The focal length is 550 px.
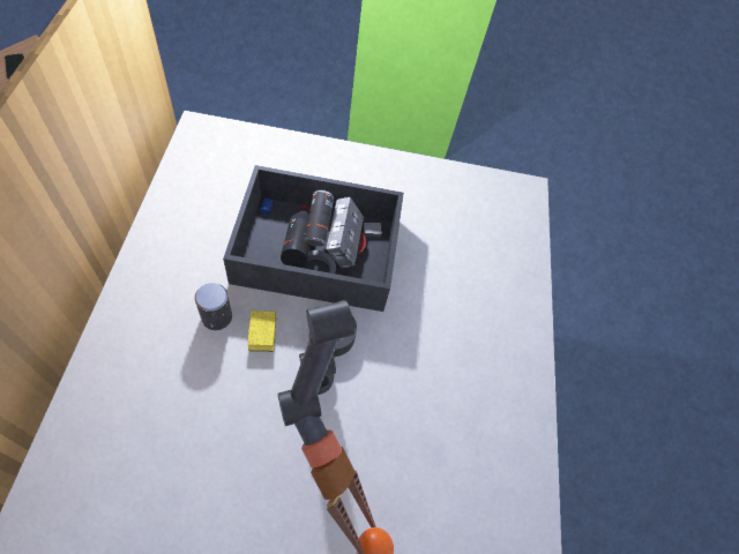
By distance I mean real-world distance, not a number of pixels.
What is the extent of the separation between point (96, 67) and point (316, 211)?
0.580 m

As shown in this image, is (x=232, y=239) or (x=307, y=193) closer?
(x=232, y=239)

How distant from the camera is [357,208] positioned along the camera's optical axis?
1.470 m

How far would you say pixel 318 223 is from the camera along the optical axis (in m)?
1.367

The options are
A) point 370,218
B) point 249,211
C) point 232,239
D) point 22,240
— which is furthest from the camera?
point 370,218

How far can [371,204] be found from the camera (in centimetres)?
150.8

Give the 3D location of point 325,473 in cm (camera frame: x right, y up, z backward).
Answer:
(-7.9, -34.8, -98.0)

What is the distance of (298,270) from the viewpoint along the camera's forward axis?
51.44 inches

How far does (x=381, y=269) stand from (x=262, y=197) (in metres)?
0.395

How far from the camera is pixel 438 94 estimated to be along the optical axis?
2591 millimetres

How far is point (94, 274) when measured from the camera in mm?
1387

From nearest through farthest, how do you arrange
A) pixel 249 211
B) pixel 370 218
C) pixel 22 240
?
pixel 22 240 → pixel 249 211 → pixel 370 218

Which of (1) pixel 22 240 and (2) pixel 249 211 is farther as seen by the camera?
(2) pixel 249 211

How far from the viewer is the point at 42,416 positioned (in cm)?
126.1

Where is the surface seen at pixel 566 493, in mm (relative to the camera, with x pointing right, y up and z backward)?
(759, -835, -2134)

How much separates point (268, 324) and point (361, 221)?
38.4 cm

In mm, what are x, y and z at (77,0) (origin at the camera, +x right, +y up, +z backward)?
(-584, 554, -1111)

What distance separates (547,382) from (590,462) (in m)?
1.068

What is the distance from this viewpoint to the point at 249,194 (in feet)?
4.609

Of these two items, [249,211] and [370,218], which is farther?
[370,218]

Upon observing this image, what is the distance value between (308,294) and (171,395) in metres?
0.394

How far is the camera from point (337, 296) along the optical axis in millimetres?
1375

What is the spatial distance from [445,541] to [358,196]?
33.77 inches
